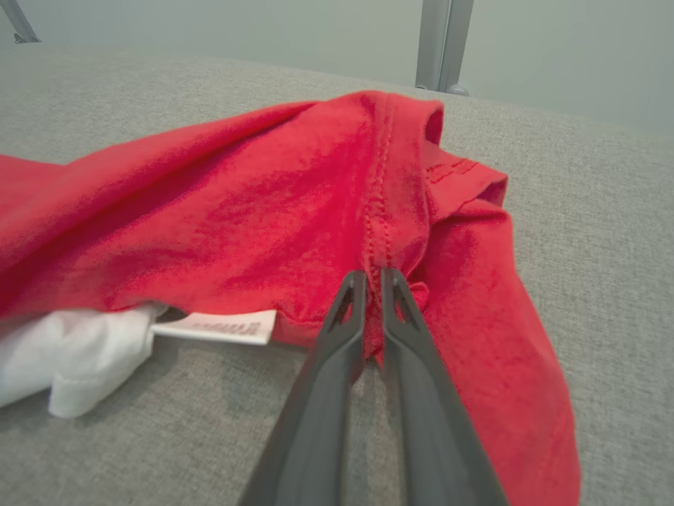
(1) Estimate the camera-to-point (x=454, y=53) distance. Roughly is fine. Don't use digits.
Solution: fifty-one centimetres
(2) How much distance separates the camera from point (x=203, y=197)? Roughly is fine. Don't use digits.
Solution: twelve centimetres
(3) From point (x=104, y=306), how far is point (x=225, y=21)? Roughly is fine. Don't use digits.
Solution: sixty-nine centimetres
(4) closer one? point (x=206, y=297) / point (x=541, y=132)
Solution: point (x=206, y=297)
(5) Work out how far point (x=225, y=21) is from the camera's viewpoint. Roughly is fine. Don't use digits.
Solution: sixty-three centimetres
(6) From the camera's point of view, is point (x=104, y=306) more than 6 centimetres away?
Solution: yep
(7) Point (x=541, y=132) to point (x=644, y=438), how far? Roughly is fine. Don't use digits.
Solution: twenty centimetres
